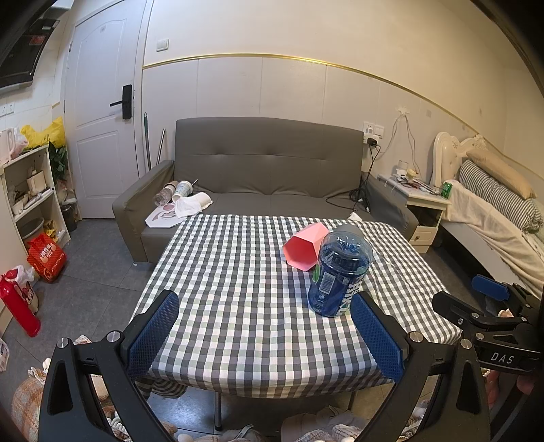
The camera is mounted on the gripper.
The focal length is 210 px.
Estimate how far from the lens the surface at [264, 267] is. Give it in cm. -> 36.7 cm.
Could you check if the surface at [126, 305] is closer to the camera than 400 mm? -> No.
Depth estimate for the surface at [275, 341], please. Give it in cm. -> 24.0 cm.
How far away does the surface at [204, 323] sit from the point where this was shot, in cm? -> 25.5 cm.
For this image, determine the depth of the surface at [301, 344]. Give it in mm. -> 238 mm.
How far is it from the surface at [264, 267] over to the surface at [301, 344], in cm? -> 16.0 cm.
